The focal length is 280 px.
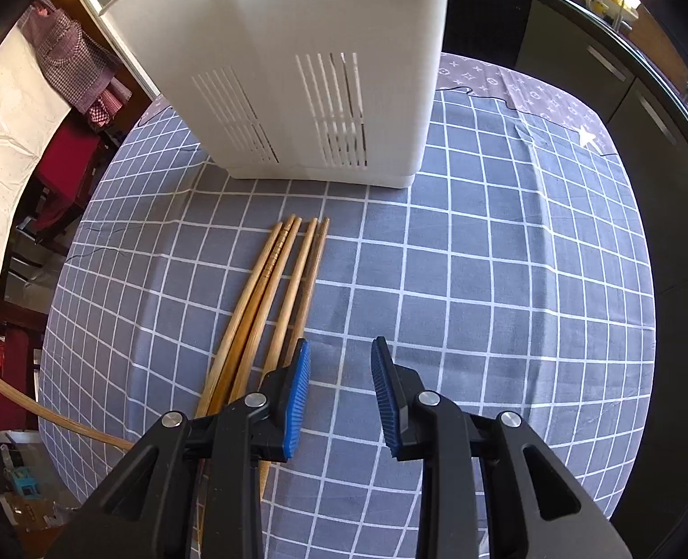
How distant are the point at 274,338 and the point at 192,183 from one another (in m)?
0.146

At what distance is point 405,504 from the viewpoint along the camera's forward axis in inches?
4.35

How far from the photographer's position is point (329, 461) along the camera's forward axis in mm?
123

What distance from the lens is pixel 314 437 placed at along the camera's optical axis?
128 mm

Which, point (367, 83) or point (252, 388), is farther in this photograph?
point (252, 388)

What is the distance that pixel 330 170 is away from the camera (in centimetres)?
15.6

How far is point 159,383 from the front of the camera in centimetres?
14.4

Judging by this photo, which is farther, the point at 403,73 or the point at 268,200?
the point at 268,200

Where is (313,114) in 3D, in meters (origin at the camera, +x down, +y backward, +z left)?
(-0.077, -0.111, 0.014)

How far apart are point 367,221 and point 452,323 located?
2.97 inches

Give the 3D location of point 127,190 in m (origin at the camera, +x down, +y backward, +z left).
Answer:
(-0.091, -0.204, 0.217)

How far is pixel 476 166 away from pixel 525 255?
0.070 metres

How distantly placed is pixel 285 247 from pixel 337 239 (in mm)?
31

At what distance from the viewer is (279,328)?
143 millimetres

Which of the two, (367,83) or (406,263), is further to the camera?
(406,263)

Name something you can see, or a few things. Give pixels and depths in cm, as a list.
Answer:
- checked grey-blue tablecloth [495,277]: 14.1 cm

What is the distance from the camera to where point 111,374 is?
149 millimetres

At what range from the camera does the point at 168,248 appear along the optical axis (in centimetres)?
17.2
